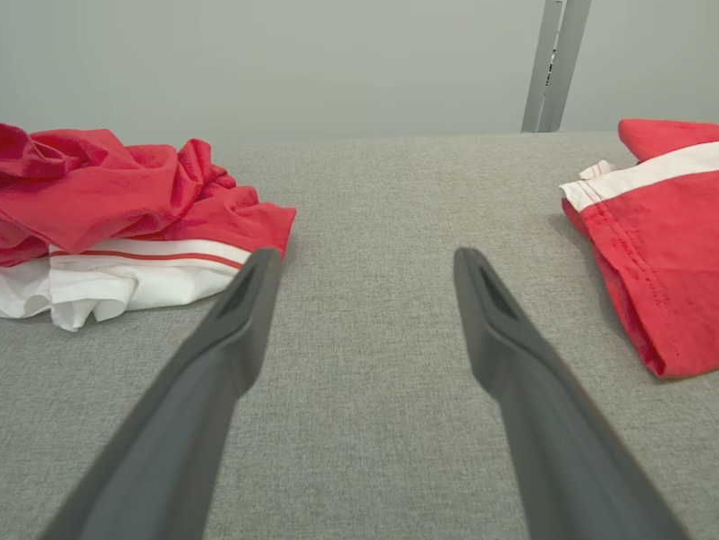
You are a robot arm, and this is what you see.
- Work out how far the point at x=287, y=367 is from the camera's viewpoint. I need it in centimetres. Leave out the unit.
= 23.6
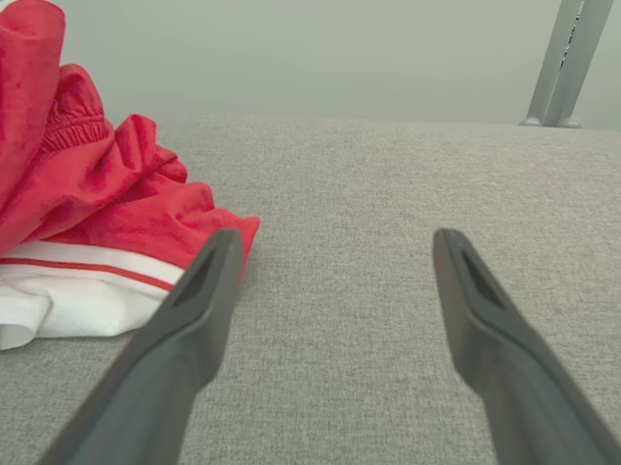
- Work out how far the point at x=408, y=214 is from the camera's viewpoint. I need it in centimetres. Leave out the unit.
= 31.5
